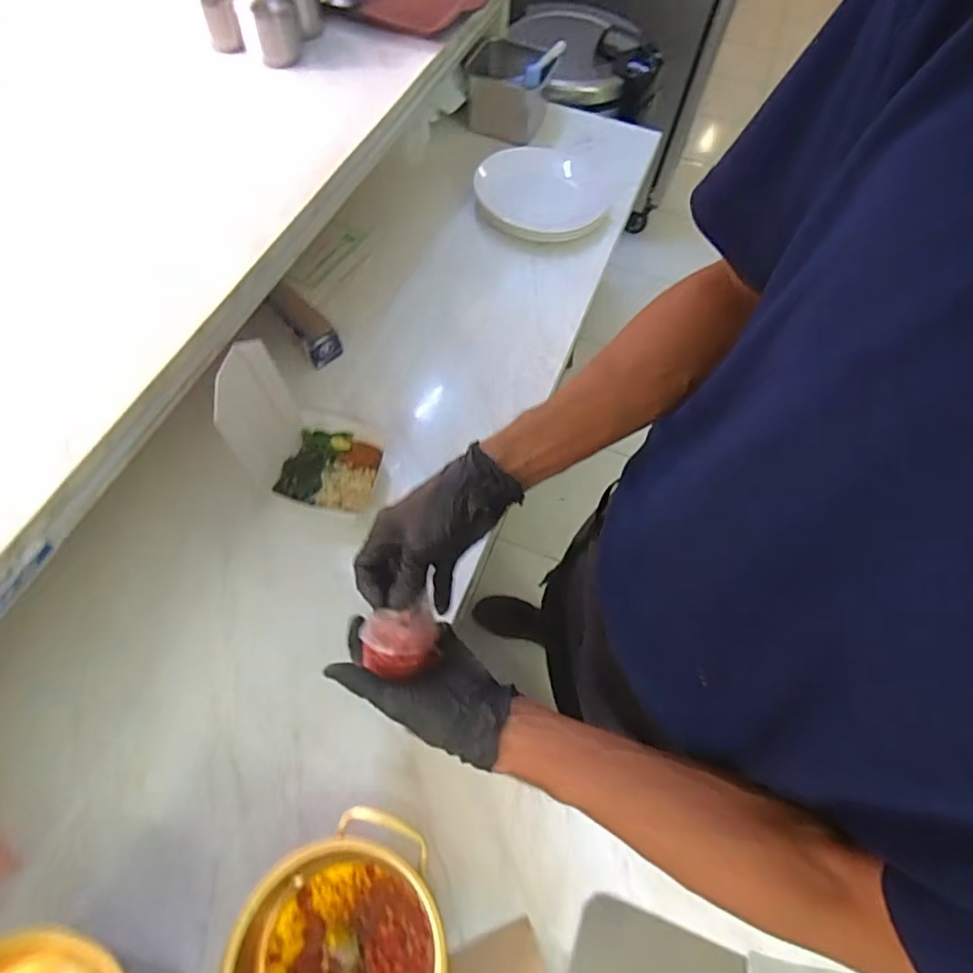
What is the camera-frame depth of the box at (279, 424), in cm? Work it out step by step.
Edge pixels: (216, 372), (368, 509)
Actual size across the line of sight ≈ 24.9 cm
Size in the image = sqrt((368 - 216)^2 + (509 - 372)^2) = 205 px
Focal length ≈ 560 px
Distance = focal length * actual size / size in the image = 560 * 24.9 / 205 = 68.0 cm
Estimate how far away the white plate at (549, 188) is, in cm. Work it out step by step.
Edge pixels: (474, 194), (608, 194)
Actual size across the line of sight ≈ 24.5 cm
Size in the image = 608 - 474 = 134 px
Distance = focal length * actual size / size in the image = 560 * 24.5 / 134 = 102.4 cm
